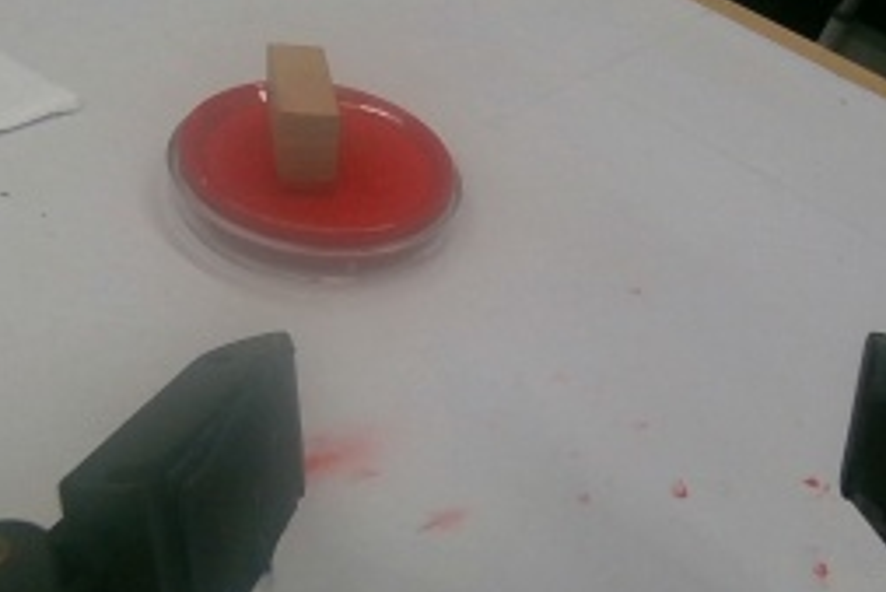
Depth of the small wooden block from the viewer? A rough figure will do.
0.18 m.
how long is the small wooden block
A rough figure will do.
0.04 m.
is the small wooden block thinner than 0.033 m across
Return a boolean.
True
